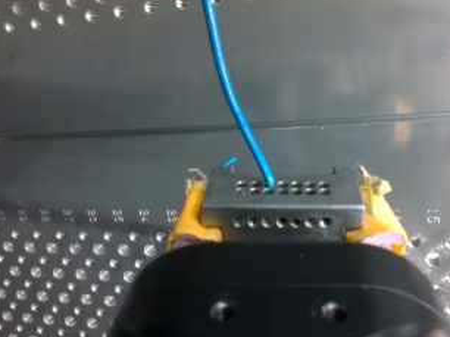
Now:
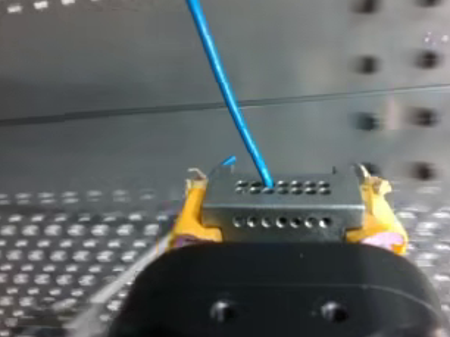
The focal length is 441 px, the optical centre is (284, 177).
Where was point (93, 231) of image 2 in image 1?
hidden
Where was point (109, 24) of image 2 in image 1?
[257, 25]
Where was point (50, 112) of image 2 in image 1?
[178, 122]
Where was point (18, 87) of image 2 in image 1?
[142, 94]
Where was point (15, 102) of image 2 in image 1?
[138, 110]
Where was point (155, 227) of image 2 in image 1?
hidden
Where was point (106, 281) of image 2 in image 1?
hidden
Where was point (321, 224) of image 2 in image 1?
moved
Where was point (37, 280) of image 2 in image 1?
hidden
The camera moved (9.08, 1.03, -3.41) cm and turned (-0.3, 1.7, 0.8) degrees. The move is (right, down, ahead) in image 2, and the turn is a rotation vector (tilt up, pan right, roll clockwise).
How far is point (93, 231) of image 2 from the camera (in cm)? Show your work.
In image 1: hidden, so can't triangulate
Depth by eye ≈ 34.3 cm
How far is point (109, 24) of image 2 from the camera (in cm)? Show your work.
In image 1: (257, 25)
Lens distortion: small
Without the rotation = (257, 25) rotated by (0.3, -1.7, -0.8) degrees = (242, 23)
Shift in x = 242 − 109 = 133 px
Pixels from centre = 242 − 284 = -42 px
Depth = (focal length × move right − pixels from centre × move ahead) / shift = (441 × 9.08 − (-42) × (-3.41)) / 133 = (4004.28 − 143.22) / 133 = 3861.06 / 133 = 29.0 cm
